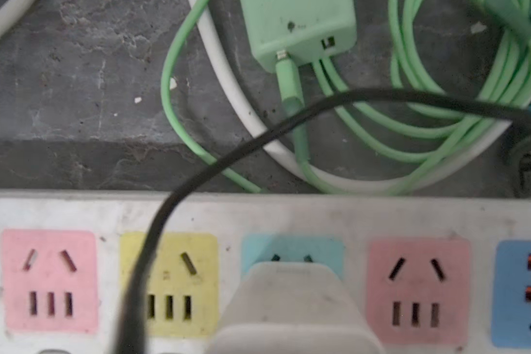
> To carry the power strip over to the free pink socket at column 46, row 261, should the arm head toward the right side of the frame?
no
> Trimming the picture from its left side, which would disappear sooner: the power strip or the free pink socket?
the free pink socket
